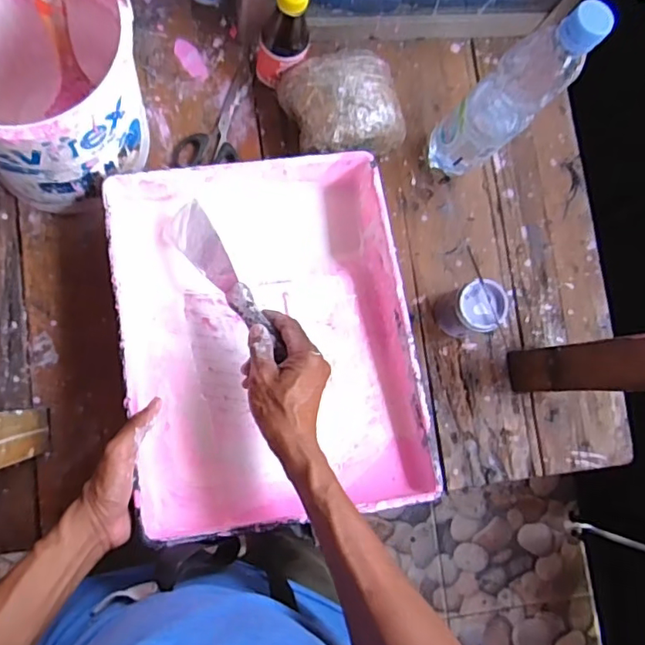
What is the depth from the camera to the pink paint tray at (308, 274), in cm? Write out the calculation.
Opposite edges: (242, 162), (291, 522)
True size across the view ≈ 36.8 cm
Size in the image = √((291 - 242)² + (522 - 162)²) = 363 px
Focal length ≈ 540 px
Depth = focal length · true size / size in the image = 540 · 36.8 / 363 = 54.7 cm
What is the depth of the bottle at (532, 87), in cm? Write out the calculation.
Opposite edges: (434, 169), (605, 2)
True size across the view ≈ 23.9 cm
Size in the image = √((605 - 434)² + (169 - 2)²) = 239 px
Depth = focal length · true size / size in the image = 540 · 23.9 / 239 = 54.0 cm
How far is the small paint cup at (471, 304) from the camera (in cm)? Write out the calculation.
Opposite edges: (432, 308), (509, 308)
True size across the view ≈ 8.6 cm
Size in the image = 509 - 432 = 77 px
Depth = focal length · true size / size in the image = 540 · 8.6 / 77 = 60.3 cm
